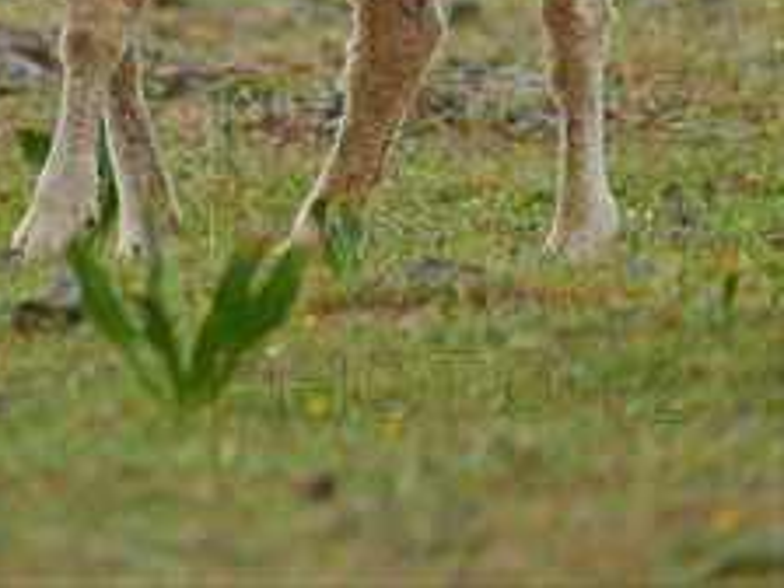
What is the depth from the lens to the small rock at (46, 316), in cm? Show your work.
Edge pixels: (11, 319), (81, 312)
True size across the line of sight ≈ 13.8 cm
Size in the image = √((81 - 11)² + (319 - 312)²) = 70 px
Focal length ≈ 7310 px
Distance = focal length × true size / size in the image = 7310 × 13.8 / 70 = 1441.1 cm
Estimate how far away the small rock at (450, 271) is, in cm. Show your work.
Edge pixels: (407, 270), (484, 275)
True size across the line of sight ≈ 15.8 cm
Size in the image = √((484 - 407)² + (275 - 270)²) = 77 px
Distance = focal length × true size / size in the image = 7310 × 15.8 / 77 = 1500.0 cm
